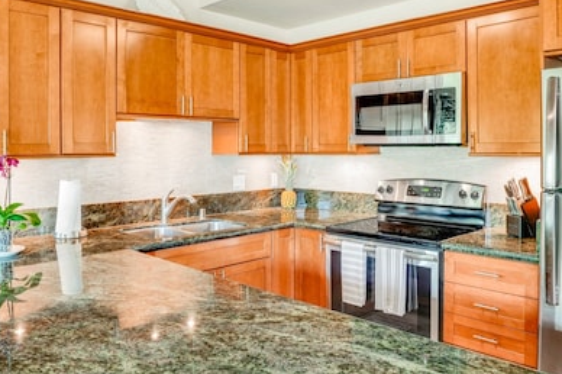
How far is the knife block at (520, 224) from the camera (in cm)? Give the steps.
Endpoints: (506, 225), (535, 225)
Actual size ≈ 15.8 cm
Size in the image = 535 − 506 = 29 px
Focal length ≈ 500 px
Distance = focal length × actual size / size in the image = 500 × 15.8 / 29 = 272.4 cm
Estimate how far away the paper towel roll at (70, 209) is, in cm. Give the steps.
Endpoints: (68, 180), (68, 239)
Actual size ≈ 32.4 cm
Size in the image = 239 − 180 = 59 px
Distance = focal length × actual size / size in the image = 500 × 32.4 / 59 = 274.6 cm
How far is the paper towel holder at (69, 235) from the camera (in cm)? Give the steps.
Endpoints: (54, 237), (88, 233)
Actual size ≈ 18.3 cm
Size in the image = √((88 − 54)² + (237 − 233)²) = 34 px
Distance = focal length × actual size / size in the image = 500 × 18.3 / 34 = 269.1 cm
